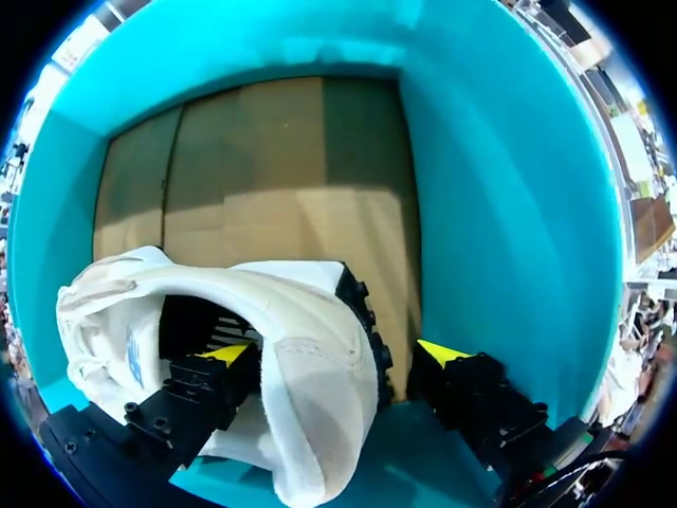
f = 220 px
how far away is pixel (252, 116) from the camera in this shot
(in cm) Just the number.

15.1

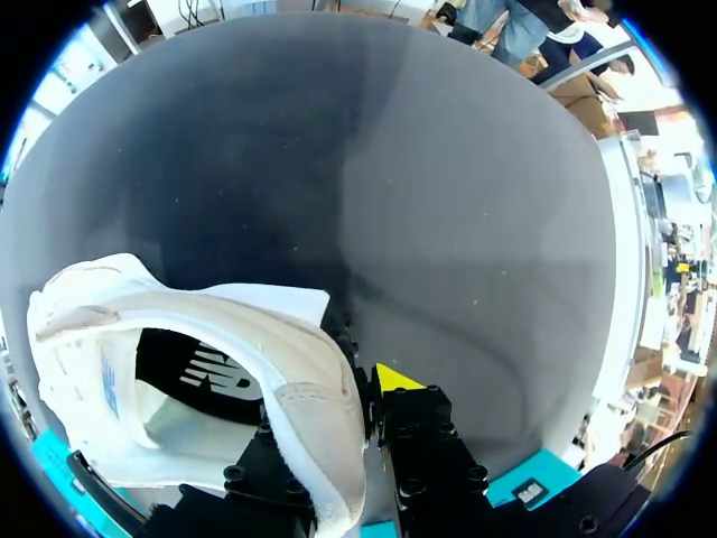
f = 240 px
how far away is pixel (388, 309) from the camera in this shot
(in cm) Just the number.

16.7

